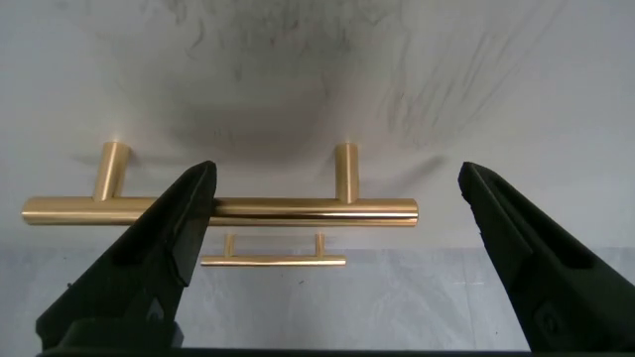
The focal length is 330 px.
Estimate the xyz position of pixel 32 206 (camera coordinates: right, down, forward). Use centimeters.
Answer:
(-12.6, 1.3, 14.3)

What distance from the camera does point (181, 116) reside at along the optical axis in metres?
0.15

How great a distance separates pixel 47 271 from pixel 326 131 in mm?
543

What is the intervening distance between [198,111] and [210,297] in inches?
15.42

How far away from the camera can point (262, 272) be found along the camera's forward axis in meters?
0.48

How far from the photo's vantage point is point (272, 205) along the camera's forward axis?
0.15m

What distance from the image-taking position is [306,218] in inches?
5.88

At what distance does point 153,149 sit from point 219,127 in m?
0.04

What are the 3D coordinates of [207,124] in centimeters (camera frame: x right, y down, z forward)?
(-5.3, -2.6, 15.9)

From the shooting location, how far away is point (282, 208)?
0.492ft

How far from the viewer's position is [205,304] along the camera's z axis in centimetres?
46.5

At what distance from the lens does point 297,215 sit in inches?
5.90

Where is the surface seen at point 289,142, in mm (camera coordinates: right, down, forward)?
(-14, -19, 172)

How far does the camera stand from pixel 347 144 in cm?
16.9

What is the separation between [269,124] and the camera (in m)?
0.16
